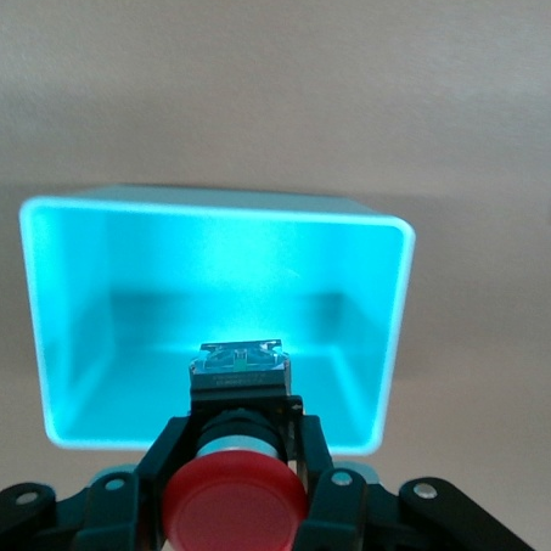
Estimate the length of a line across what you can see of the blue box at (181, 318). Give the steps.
True size ≈ 14.5 cm
Edge pixels: (32, 315), (399, 324)
Size in pixels = √((399 - 32)² + (324 - 315)²) = 367 px
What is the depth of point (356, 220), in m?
0.179
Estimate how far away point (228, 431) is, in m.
0.134
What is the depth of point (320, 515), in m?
0.096
